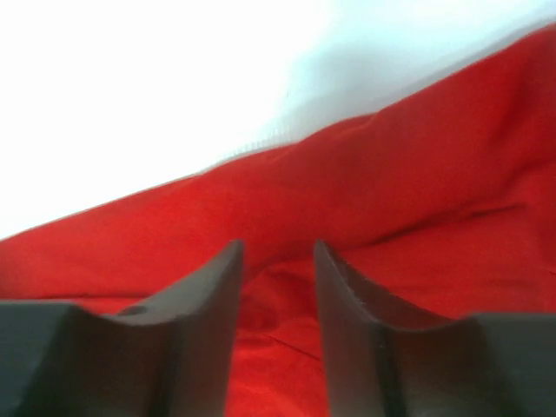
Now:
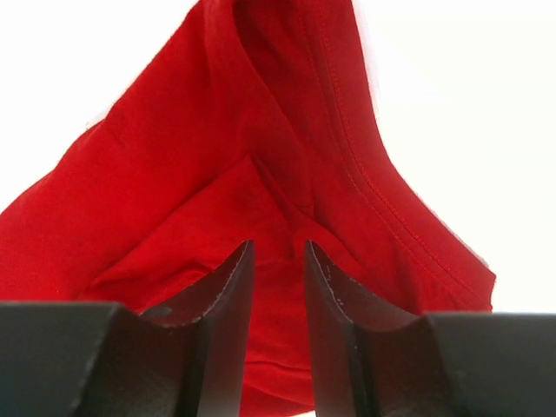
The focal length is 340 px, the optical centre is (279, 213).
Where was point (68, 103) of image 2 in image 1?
[275, 68]
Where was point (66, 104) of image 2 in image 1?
[273, 69]
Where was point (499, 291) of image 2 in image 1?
out of view
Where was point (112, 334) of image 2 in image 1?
on the gripper
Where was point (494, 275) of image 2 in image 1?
out of view
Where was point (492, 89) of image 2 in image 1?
out of view
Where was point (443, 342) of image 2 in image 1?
on the gripper
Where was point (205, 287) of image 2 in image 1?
on the gripper
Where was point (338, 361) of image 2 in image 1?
on the gripper
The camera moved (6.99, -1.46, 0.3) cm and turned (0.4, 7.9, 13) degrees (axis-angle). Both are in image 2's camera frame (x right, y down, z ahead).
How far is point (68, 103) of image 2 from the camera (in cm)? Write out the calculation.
Same point in image 1: (275, 68)
Lens distortion: small
With the camera's turn undone = (275, 68) rotated by (-0.4, -7.9, -13) degrees = (195, 78)
Parallax in x = 195 - 68 = 127 px
Pixels from centre = 195 - 279 = -84 px
Depth = (focal length × move right - pixels from centre × move ahead) / parallax = (340 × 6.99 - (-84) × 0.3) / 127 = (2376.6 - (-25.2)) / 127 = 2401.8 / 127 = 18.9 cm
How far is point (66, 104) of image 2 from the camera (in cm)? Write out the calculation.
Same point in image 1: (273, 69)
Lens distortion: small
With the camera's turn undone = (273, 69) rotated by (-0.4, -7.9, -13) degrees = (193, 80)
Parallax in x = 193 - 66 = 127 px
Pixels from centre = 193 - 279 = -86 px
Depth = (focal length × move right - pixels from centre × move ahead) / parallax = (340 × 6.99 - (-86) × 0.3) / 127 = (2376.6 - (-25.8)) / 127 = 2402.4 / 127 = 18.9 cm
